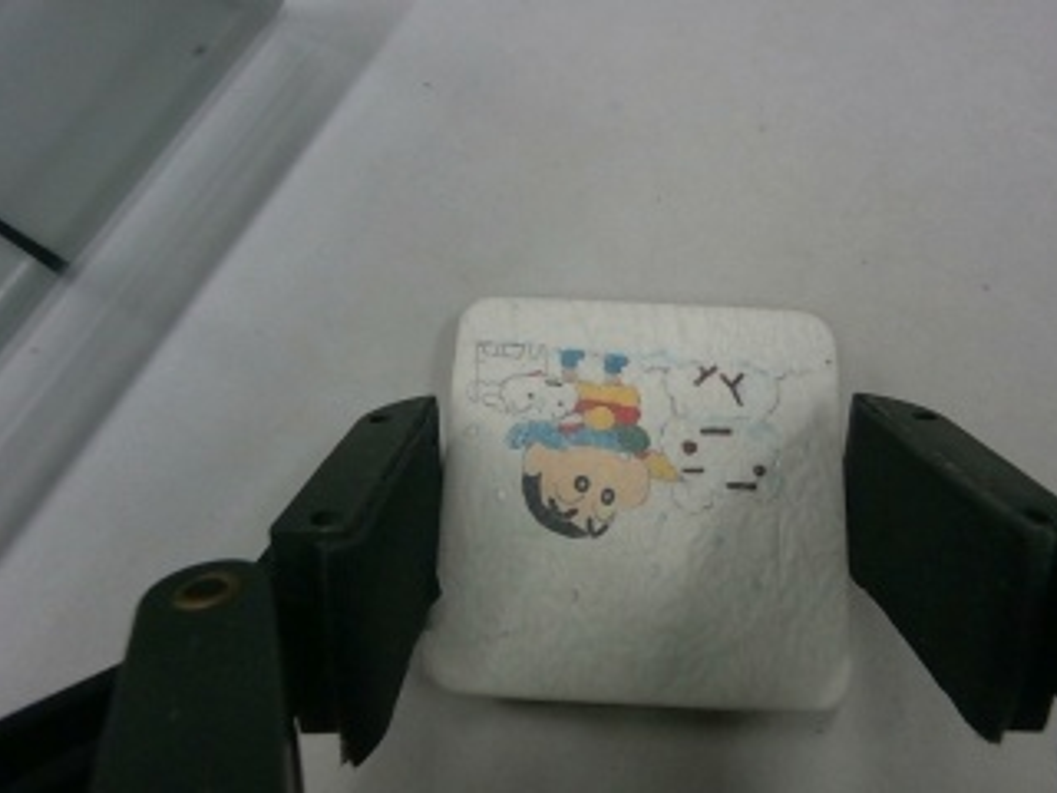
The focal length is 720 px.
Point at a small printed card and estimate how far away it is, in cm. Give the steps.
Location: (645, 550)
Edge pixels: (633, 701), (651, 305)
Size in pixels = √((651 - 633)² + (701 - 305)²) = 396 px
Physical size ≈ 5.0 cm
Distance = focal length × physical size / size in pixels = 720 × 5.0 / 396 = 9.1 cm
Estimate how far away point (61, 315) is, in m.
0.119
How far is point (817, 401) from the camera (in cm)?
9.4
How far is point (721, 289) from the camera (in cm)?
12.1
